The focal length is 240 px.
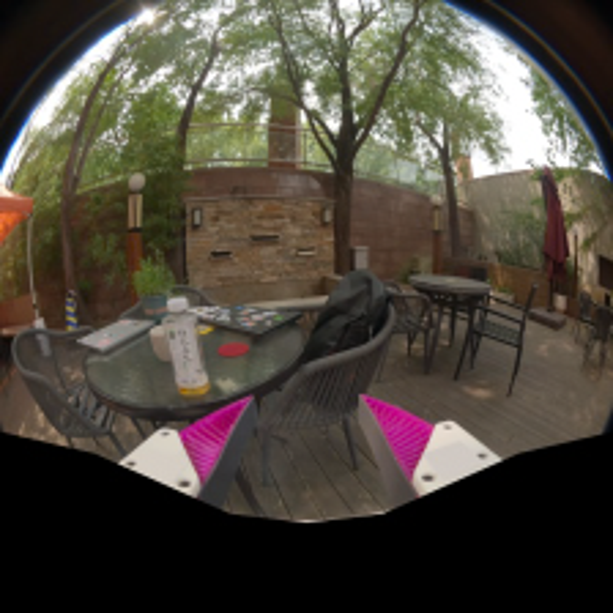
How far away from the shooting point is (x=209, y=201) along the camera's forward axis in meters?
3.314

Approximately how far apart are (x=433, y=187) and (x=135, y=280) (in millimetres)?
6101

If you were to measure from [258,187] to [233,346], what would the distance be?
369.4 cm

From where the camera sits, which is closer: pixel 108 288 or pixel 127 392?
pixel 127 392

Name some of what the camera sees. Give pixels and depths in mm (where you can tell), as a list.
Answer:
- dark metal chair (324,384): 680 mm
- round desk (124,376): 434 mm
- closed red umbrella (556,236)
- stone block wall (261,233): 3724 mm
- upright clear plastic bottle (184,346)
- paved patio floor (507,406)

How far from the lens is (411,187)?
14.853 ft

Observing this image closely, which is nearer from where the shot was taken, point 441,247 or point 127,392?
point 127,392

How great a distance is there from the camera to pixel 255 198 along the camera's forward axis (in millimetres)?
3569

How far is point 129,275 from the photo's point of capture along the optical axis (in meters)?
2.270

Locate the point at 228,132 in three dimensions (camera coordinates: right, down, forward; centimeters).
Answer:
(-140.4, -304.4, 321.3)

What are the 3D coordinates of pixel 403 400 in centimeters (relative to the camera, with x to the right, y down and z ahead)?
(62.1, 62.2, 137.7)

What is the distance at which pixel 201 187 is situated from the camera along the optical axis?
128.90 inches

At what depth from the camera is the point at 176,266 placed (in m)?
3.262

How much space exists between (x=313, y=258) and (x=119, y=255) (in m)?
3.097

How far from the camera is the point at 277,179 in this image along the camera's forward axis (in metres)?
3.706

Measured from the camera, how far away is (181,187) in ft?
8.635

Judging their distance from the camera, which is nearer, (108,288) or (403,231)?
(108,288)

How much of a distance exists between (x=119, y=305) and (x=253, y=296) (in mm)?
2246
